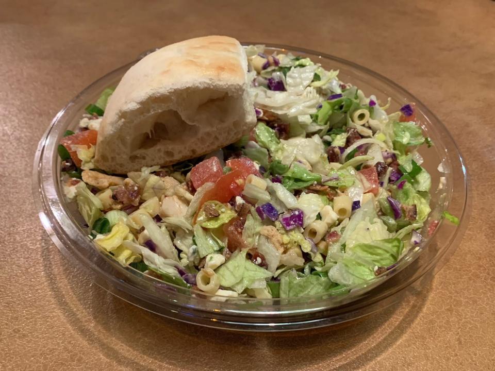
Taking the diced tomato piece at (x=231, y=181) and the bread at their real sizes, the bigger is the bread.
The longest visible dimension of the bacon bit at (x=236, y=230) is 2.8 centimeters.
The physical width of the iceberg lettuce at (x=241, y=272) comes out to 3.1 centimeters.
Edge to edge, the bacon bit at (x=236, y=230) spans 1.1 centimeters.
